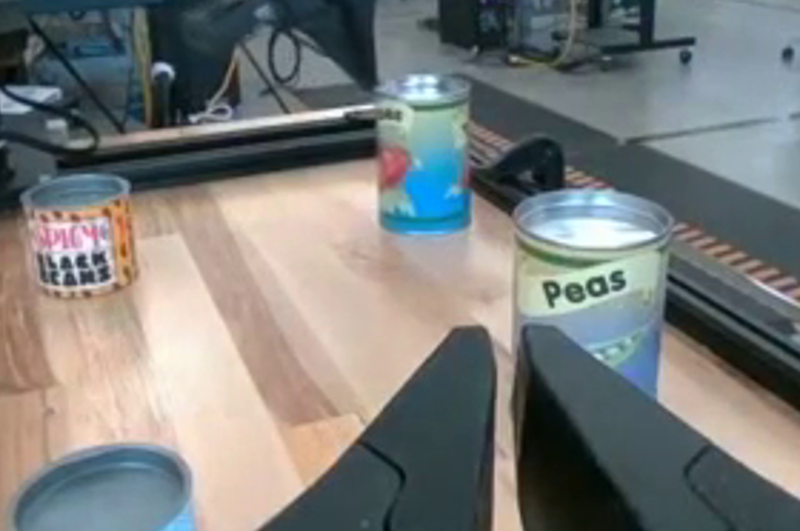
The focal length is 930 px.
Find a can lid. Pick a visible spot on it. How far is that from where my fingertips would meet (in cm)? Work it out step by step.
Where the fingertips would meet: at (513, 372), depth ~ 10.9 cm
Can lid: at (598, 221), depth ~ 39.5 cm
Forward = object depth - fingertip depth = 39.5 - 10.9 = 28.6 cm
Right of the fingertips ~ 6.4 cm
Down from the fingertips ~ -1.6 cm
Straight-line distance = sqrt(forward**2 + right**2 + down**2) = sqrt(28.6**2 + 6.4**2 + (-1.6)**2) = 29.4 cm
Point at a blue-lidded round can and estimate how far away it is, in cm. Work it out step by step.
Position in the image: (104, 503)
Opposite edges: (18, 498), (190, 498)
Span in the image = 190 - 18 = 172 px
True span ~ 6.5 cm
Distance = focal length * true span / span in the image = 930 * 6.5 / 172 = 35.1 cm
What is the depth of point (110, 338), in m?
0.517
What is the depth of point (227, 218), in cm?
68.5
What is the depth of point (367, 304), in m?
0.551
